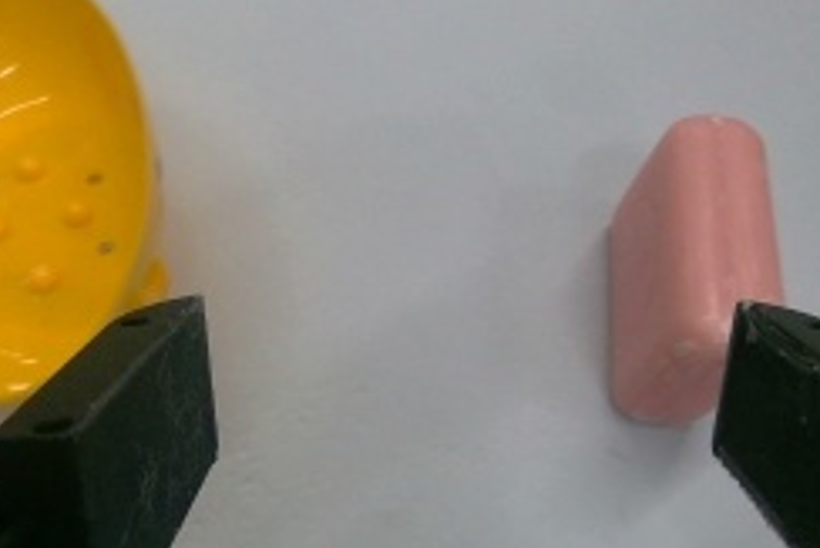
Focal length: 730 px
Query: In the real world, how long is the soap bar? Answer in a sentence.
Result: The estimate for the length of the soap bar is 3.3 in.
